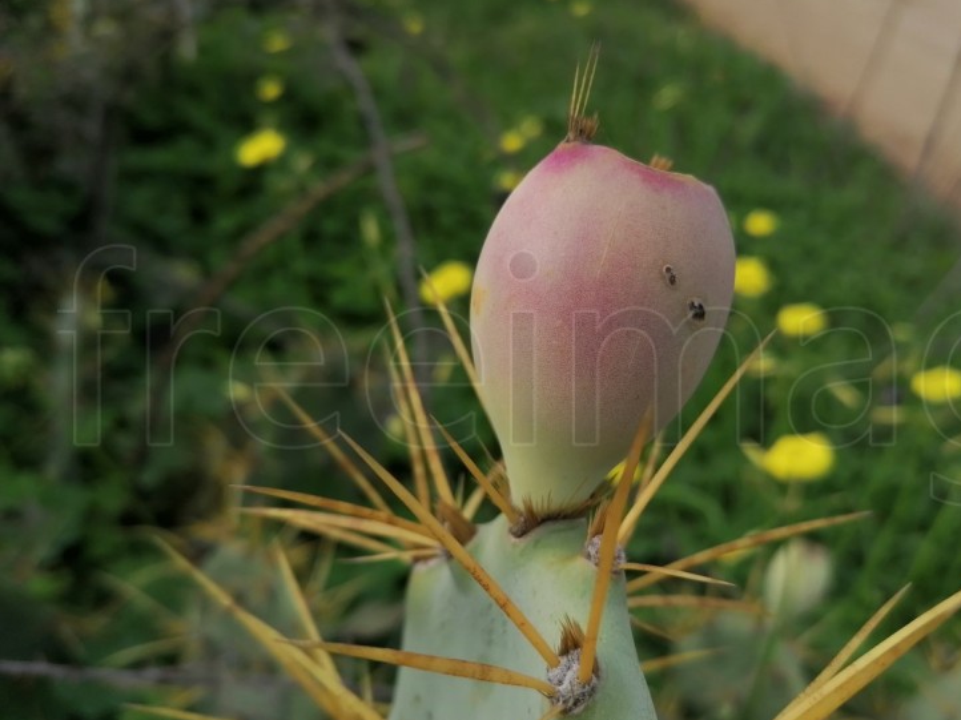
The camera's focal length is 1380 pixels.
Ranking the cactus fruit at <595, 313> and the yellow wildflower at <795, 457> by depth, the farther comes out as the yellow wildflower.
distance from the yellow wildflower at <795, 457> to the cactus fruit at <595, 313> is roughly 25.0 centimetres
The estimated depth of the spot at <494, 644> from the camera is 25.5 centimetres.
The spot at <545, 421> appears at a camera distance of 23.4 centimetres.
